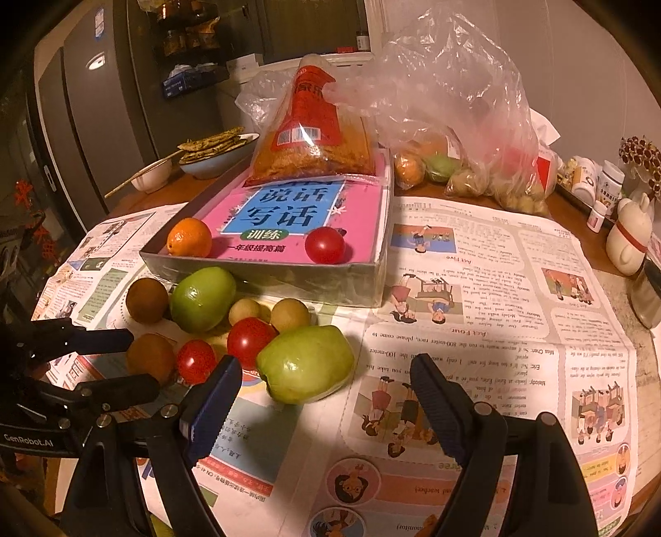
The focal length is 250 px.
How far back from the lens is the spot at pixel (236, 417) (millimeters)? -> Around 129 millimeters
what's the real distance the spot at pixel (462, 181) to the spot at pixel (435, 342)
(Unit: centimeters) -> Around 23.0 centimeters
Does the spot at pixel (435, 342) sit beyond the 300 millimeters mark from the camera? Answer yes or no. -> No
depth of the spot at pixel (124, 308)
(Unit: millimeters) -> Around 201 millimeters
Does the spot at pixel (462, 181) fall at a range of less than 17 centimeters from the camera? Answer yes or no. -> No
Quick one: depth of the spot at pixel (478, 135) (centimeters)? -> Around 21.1 centimeters
